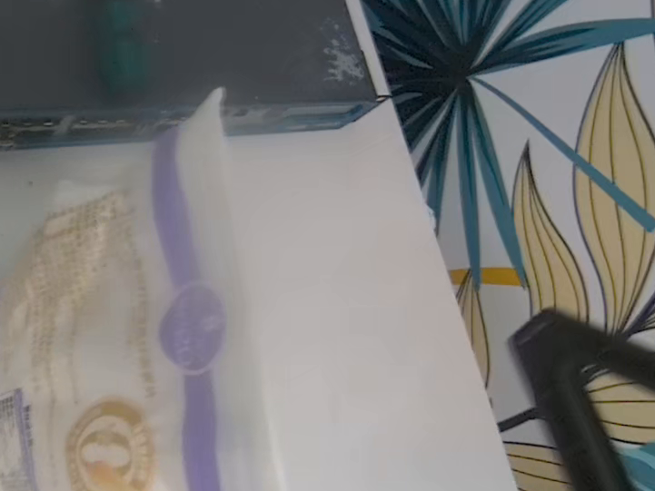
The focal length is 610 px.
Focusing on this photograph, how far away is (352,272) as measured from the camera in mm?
551

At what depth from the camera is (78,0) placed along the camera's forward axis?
0.38 meters

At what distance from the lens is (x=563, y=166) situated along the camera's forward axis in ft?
2.02

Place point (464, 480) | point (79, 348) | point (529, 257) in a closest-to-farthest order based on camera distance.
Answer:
point (79, 348)
point (464, 480)
point (529, 257)

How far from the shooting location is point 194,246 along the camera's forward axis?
21.5 cm

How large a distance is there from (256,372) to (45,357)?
100 mm

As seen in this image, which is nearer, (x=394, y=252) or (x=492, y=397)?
(x=394, y=252)

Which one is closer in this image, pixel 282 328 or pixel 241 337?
pixel 241 337

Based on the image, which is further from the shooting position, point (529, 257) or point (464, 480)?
point (529, 257)

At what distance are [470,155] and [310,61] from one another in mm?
212

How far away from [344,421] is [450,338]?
153 mm

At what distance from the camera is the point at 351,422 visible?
0.50 m

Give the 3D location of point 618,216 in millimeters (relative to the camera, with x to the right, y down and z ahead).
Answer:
(213, -18, 594)

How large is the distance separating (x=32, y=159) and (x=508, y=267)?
0.46 meters

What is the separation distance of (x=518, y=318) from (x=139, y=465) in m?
0.51

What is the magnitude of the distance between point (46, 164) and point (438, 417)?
1.246ft

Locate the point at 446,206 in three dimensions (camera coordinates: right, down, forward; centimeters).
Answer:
(10.6, -3.4, 69.4)

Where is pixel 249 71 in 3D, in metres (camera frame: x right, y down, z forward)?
(-0.061, -0.121, 0.473)

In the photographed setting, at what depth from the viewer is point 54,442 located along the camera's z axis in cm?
22.7

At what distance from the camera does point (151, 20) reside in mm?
422

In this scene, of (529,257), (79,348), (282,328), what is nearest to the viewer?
(79,348)

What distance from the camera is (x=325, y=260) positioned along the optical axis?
1.751 feet

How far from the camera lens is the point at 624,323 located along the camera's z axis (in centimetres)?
60.1
